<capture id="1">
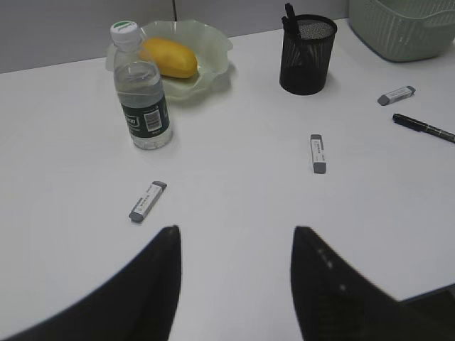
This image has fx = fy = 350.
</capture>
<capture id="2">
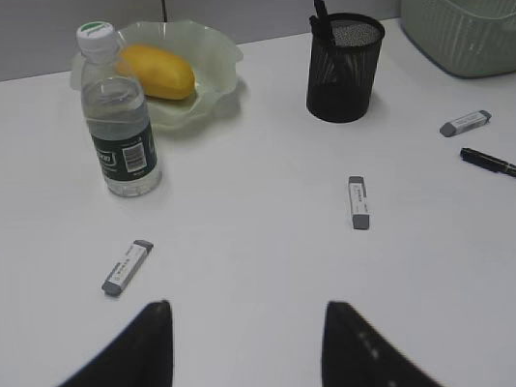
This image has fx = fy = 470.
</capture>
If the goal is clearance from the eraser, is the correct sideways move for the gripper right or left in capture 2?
left
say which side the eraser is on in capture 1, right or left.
right
